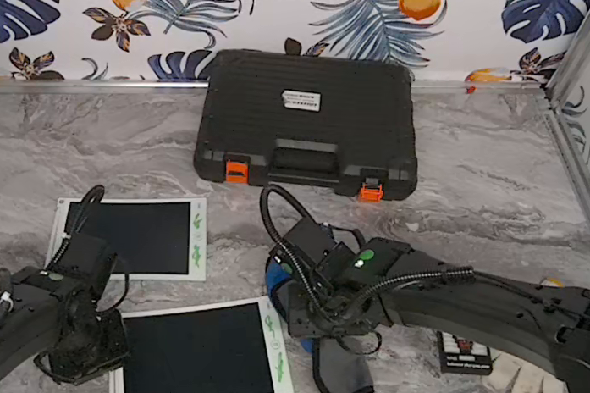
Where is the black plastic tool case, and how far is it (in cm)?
(288, 119), 110.9 cm
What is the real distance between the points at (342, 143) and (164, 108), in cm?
35.4
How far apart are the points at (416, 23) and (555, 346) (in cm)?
80.4
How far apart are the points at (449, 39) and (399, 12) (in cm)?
12.4
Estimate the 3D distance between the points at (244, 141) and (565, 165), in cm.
59.6
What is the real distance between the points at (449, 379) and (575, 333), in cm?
44.6
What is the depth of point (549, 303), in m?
0.50
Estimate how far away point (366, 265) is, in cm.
64.5
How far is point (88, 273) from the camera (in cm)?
73.3
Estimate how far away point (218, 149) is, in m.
1.05
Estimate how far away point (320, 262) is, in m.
0.70
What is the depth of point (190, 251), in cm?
100.8
